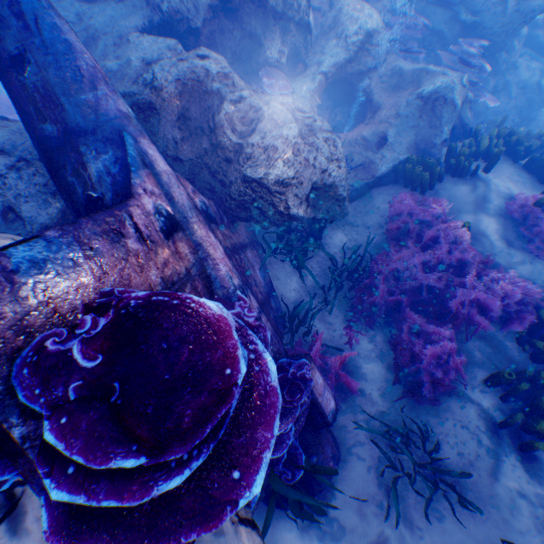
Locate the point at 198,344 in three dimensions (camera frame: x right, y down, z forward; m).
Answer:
(-0.47, 0.47, 1.75)

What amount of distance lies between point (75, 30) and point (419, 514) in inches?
412

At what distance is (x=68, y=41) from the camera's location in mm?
3234

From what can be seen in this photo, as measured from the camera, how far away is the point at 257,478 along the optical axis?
195 centimetres

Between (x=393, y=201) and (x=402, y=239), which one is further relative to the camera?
(x=393, y=201)

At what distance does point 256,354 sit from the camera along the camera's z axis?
8.38 ft

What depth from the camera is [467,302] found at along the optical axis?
4734mm

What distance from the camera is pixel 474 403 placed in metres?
4.30

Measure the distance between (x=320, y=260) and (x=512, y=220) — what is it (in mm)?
4202

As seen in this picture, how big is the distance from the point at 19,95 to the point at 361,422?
663 cm

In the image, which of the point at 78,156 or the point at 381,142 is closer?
the point at 78,156

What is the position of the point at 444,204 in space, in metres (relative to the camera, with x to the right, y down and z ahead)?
(3.79, -1.49, 5.98)

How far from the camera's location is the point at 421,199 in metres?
5.99

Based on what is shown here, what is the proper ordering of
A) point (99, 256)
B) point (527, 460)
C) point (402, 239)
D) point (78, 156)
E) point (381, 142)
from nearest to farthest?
point (99, 256) < point (78, 156) < point (527, 460) < point (402, 239) < point (381, 142)

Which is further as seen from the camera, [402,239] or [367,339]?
[402,239]

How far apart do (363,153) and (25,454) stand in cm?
761

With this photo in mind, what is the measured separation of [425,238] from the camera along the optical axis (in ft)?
18.1

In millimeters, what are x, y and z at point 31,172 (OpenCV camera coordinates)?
(-3340, -1377, 3783)

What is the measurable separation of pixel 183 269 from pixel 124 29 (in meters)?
5.53

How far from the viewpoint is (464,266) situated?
17.6 ft

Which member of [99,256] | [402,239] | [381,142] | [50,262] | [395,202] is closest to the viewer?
[50,262]

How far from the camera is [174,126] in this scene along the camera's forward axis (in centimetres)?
426

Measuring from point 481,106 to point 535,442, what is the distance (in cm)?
1103
